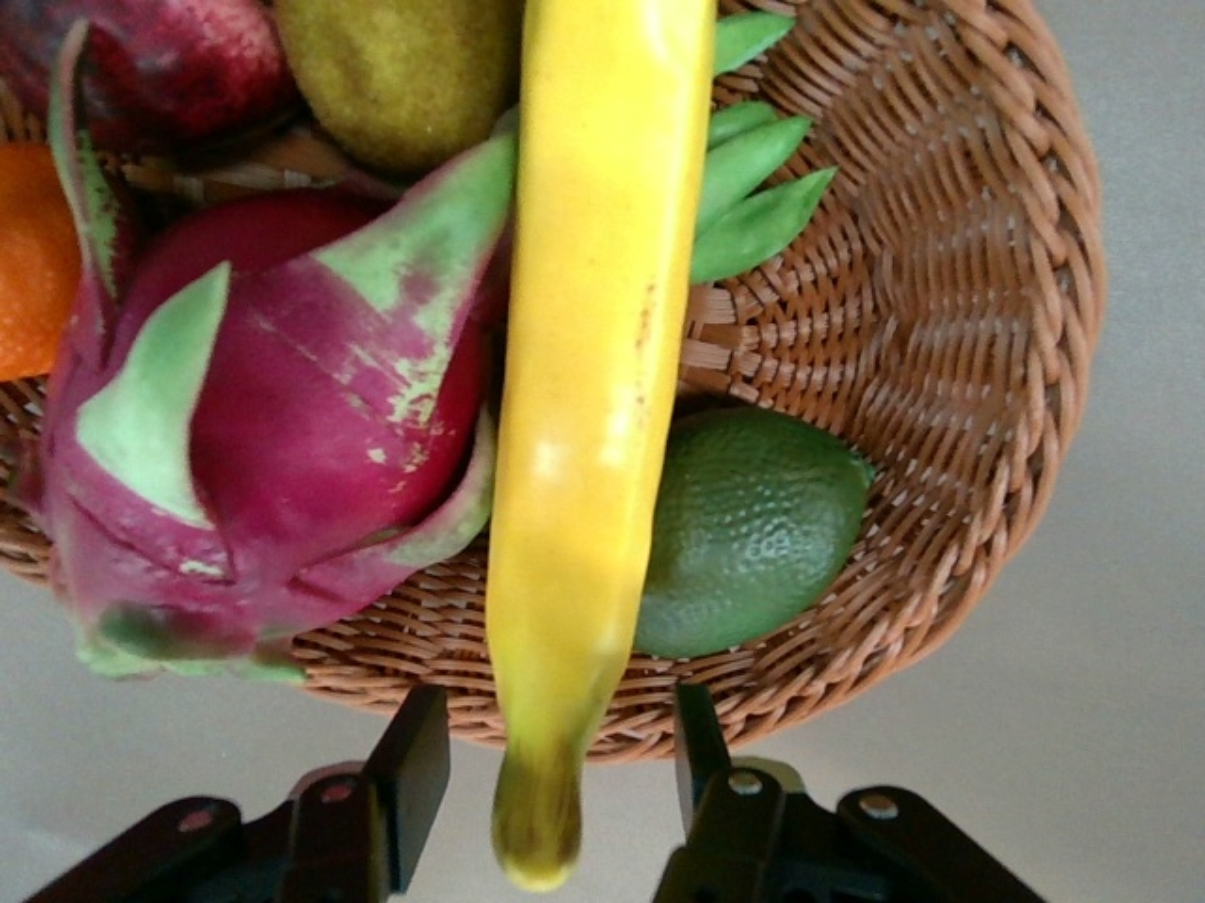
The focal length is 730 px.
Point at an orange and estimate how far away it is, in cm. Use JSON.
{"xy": [40, 253], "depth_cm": 17.2}
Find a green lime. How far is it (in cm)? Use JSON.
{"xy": [763, 490], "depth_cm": 18.4}
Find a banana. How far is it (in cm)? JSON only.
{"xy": [616, 70], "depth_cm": 13.6}
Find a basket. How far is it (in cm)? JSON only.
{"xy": [927, 324], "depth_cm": 20.2}
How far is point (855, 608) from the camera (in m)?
0.20
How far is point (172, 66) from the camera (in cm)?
15.8
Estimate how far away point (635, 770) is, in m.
0.30
